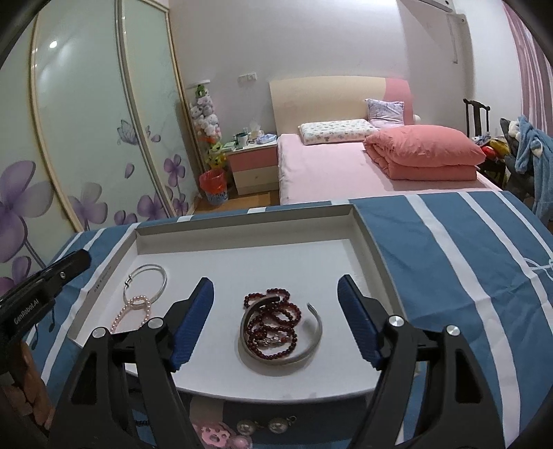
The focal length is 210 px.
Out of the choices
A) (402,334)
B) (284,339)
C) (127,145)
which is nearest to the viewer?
(402,334)

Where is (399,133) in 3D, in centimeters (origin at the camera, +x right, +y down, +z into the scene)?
(69.2, -50.6, 97.2)

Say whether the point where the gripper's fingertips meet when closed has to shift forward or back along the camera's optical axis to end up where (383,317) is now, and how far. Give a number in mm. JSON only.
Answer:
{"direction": "back", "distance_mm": 56}

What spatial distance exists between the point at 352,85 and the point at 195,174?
6.027 feet

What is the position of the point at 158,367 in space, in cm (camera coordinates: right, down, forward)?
(-3.7, 4.5, 4.8)

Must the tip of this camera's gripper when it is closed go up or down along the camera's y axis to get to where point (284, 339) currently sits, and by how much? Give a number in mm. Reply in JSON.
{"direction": "down", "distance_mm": 58}

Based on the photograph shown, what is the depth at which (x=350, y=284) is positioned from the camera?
9.8 cm

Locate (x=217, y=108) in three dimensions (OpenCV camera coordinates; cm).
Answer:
(-59.8, -117.1, 188.5)

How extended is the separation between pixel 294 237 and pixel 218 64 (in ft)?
7.15

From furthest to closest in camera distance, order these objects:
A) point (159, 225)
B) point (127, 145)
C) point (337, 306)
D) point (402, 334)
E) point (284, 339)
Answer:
point (127, 145), point (159, 225), point (337, 306), point (284, 339), point (402, 334)

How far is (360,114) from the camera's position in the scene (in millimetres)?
1798

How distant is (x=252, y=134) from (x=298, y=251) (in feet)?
6.20

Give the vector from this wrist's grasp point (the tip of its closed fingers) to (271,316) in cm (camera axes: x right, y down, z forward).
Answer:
(-0.5, 4.4, 4.5)

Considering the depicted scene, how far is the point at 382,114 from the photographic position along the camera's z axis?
167.2 centimetres

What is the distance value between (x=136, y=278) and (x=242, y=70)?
2.13 m

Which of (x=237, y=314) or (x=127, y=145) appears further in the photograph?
(x=127, y=145)

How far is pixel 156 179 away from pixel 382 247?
62.88 inches

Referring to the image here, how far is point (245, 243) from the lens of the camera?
0.27 metres

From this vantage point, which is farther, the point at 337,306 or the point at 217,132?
the point at 217,132

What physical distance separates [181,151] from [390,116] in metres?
2.04

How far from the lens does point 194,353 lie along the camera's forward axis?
153mm

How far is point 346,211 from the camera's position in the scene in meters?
0.26

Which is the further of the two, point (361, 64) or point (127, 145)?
point (361, 64)

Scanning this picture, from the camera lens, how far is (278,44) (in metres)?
1.51

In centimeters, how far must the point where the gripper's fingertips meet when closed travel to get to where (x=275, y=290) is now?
7.7

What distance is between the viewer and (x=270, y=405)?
4.40 inches

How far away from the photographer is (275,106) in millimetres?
1826
